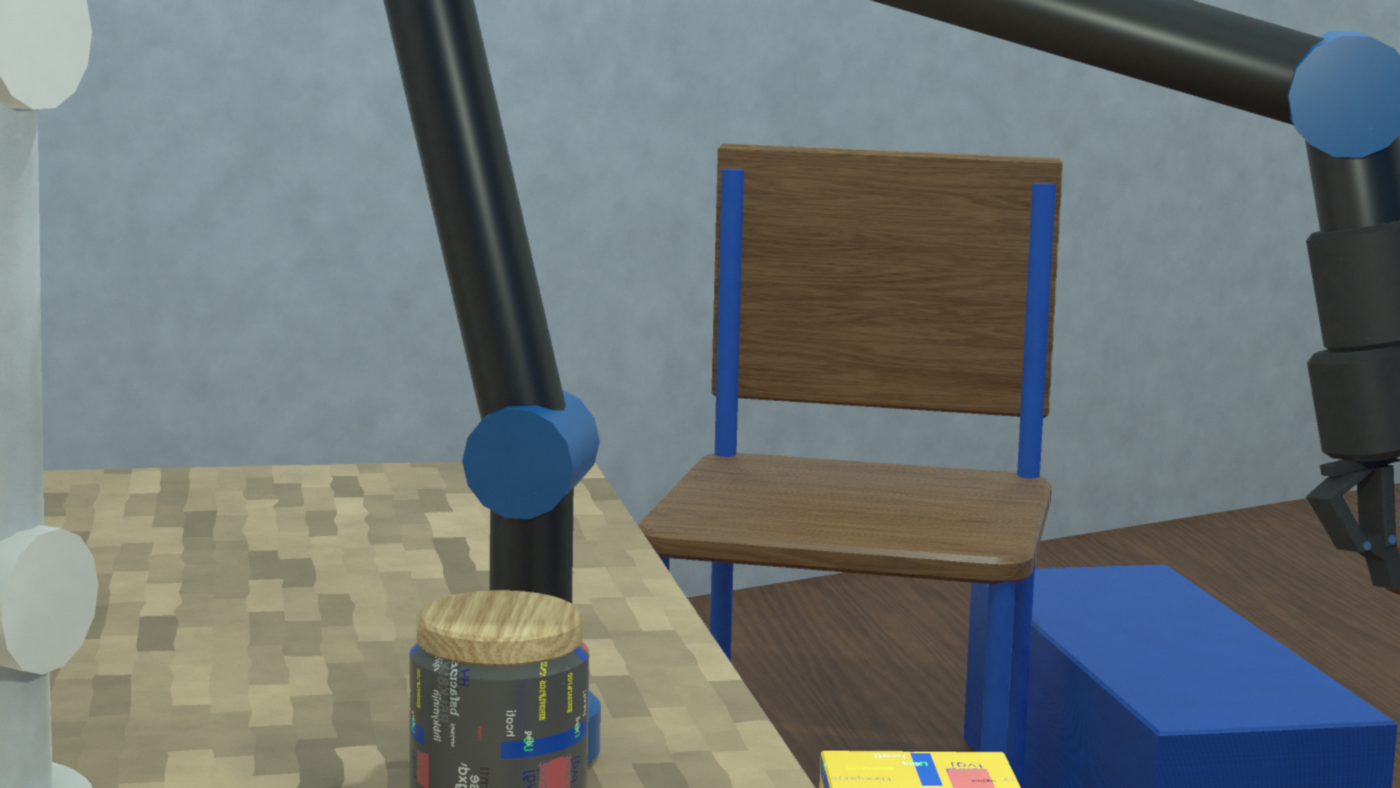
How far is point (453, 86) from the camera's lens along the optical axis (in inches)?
48.84

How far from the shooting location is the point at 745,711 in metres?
1.415

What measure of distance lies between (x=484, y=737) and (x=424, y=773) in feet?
0.139

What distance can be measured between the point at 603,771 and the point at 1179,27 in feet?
1.712

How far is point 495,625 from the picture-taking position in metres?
1.107

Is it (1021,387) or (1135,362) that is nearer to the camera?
(1021,387)

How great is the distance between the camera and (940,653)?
360.7 centimetres

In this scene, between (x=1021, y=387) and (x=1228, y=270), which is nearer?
(x=1021, y=387)

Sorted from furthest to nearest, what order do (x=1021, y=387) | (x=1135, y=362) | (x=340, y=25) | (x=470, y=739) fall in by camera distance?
(x=1135, y=362) > (x=340, y=25) > (x=1021, y=387) > (x=470, y=739)

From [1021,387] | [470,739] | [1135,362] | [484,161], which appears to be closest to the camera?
[470,739]

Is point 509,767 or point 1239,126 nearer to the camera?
point 509,767

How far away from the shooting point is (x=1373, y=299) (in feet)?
3.869

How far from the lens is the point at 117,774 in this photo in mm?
1285

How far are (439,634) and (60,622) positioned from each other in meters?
0.197

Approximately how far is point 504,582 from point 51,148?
81.32 inches

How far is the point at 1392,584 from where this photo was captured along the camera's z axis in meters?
1.203

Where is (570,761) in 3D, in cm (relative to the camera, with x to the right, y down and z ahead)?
(-6.3, 18.0, 111.7)

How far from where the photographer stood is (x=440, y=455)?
11.707ft

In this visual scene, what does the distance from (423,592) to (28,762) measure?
0.527 metres

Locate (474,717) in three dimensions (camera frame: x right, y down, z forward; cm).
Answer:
(-10.8, 15.5, 109.2)

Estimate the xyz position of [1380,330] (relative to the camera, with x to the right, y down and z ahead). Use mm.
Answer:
(351, -33, 1180)

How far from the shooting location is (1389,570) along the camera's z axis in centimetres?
120.3

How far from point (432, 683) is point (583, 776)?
93 mm
